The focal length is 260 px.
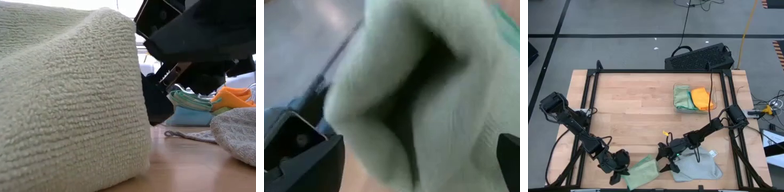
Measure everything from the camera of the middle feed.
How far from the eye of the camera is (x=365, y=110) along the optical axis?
115 mm

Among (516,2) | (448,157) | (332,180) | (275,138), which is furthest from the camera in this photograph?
(516,2)

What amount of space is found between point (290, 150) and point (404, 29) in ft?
0.412

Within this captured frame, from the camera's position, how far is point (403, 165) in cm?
12.9

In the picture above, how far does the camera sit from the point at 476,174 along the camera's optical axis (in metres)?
0.127

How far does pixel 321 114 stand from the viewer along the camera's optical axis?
207 millimetres

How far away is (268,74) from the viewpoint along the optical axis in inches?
96.63

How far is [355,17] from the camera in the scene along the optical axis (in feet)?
7.829

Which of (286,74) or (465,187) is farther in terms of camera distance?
(286,74)

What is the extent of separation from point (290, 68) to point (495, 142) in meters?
2.409

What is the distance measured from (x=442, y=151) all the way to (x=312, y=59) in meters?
2.267

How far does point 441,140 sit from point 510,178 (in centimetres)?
3.2

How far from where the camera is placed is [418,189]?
133 millimetres

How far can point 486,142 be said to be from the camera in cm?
13.4

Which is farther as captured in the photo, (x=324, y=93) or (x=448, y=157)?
(x=324, y=93)

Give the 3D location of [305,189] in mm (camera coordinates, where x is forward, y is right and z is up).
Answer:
(71, -24, -26)

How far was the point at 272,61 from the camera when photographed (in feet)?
8.639

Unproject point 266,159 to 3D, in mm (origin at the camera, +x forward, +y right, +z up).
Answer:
(169, -82, -42)

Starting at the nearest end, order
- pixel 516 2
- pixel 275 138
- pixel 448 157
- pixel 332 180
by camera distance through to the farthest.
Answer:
pixel 332 180 < pixel 448 157 < pixel 275 138 < pixel 516 2

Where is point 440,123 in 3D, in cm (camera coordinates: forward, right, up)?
(11.5, 2.2, -1.2)

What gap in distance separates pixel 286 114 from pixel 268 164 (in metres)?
0.034

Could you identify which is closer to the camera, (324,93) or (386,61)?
(386,61)

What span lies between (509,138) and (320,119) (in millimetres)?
147
